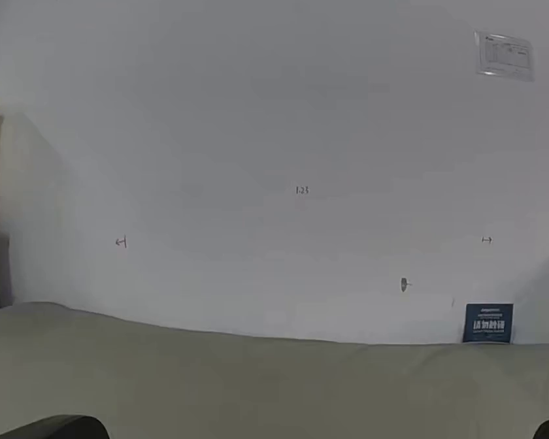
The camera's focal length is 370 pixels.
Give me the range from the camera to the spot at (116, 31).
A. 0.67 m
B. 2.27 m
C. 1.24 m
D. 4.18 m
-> C
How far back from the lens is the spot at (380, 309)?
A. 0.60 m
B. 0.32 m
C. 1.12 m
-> C
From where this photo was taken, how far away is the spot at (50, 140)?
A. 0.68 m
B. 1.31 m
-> B
